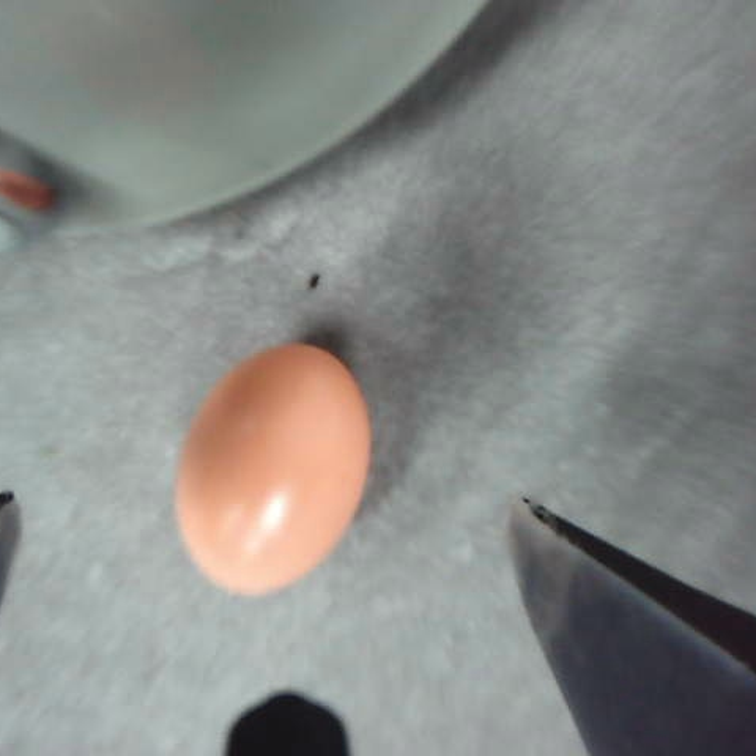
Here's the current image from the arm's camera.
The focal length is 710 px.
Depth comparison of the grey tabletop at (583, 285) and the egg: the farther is the grey tabletop.
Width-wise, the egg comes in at 42 mm.
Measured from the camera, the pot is 109 mm away.
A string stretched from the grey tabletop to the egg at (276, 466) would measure 87 mm.
